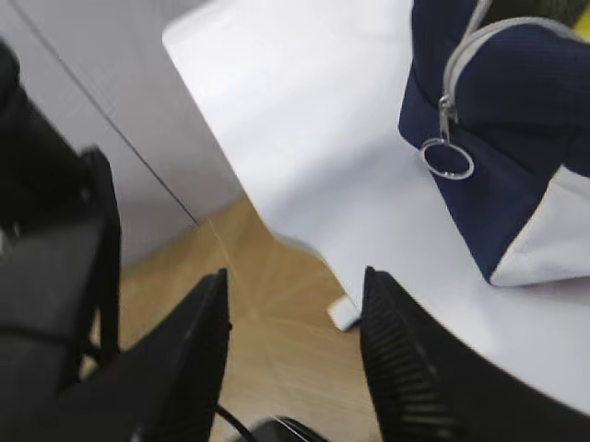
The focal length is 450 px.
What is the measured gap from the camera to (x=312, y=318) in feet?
3.856

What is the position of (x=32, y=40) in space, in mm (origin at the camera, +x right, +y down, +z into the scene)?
(-561, -347, 968)

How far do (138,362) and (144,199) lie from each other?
4.367 ft

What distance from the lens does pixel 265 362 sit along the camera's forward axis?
3.772ft

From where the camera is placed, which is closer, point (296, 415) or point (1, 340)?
point (1, 340)

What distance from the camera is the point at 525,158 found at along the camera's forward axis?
20.3 centimetres

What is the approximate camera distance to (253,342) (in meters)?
1.193

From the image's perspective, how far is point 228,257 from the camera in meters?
1.391

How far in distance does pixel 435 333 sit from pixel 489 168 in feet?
0.552

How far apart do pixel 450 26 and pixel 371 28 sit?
30.2 centimetres

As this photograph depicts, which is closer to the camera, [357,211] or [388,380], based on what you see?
[388,380]

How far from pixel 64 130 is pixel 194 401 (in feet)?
3.914

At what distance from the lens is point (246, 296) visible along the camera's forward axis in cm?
128.3

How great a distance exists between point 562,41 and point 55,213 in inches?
17.63

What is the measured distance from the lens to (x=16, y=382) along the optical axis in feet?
1.203

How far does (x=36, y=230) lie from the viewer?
44.6 centimetres

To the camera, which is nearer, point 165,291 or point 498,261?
point 498,261

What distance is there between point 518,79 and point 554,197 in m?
0.075

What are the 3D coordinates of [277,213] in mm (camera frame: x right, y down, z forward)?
(-17, 8, 374)

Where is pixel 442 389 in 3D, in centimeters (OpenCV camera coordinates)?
(2.2, 2.8, 6.8)

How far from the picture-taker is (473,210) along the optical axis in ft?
0.861

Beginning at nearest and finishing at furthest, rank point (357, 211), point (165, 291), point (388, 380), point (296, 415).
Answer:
point (388, 380), point (357, 211), point (296, 415), point (165, 291)

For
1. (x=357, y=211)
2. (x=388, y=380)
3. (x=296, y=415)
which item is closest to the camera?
(x=388, y=380)
